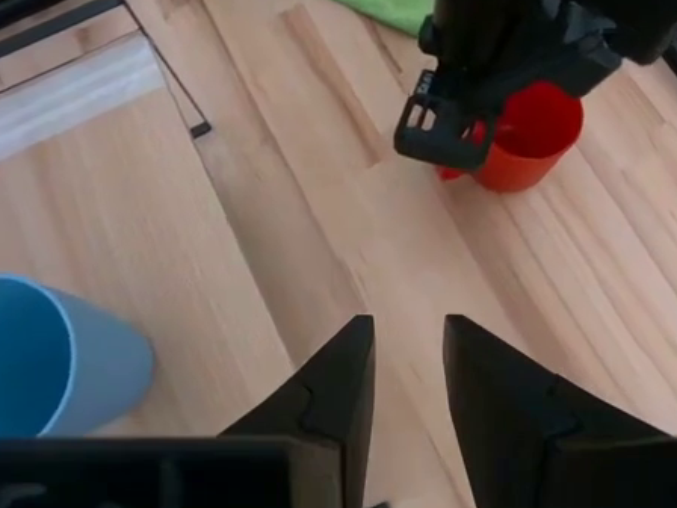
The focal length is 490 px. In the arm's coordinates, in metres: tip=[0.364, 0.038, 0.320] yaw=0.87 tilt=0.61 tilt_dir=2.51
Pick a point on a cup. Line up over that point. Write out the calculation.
Cup: at (18, 365)
Going straight down, the gripper lands at: (403, 362)
Gap right in the image: about -0.207 m
Gap up in the image: about -0.006 m
Image right, in the arm's axes = (cos(yaw), sin(yaw)) = (cos(0.87), sin(0.87)) = (0.645, 0.764)
Image up, in the arm's axes = (-sin(yaw), cos(yaw)) = (-0.764, 0.645)
Move = gap right * image right + gap up * image up = -0.207 * (0.645, 0.764) + (-0.006) * (-0.764, 0.645) = (-0.129, -0.162) m
Target = tip + move = (0.364, 0.038) + (-0.129, -0.162) = (0.235, -0.124) m
Length of the move = sqrt((-0.129)^2 + (-0.162)^2) = 0.207 m
Lined up to begin with (within 0.02 m)? 0.207 >= 0.02, so no
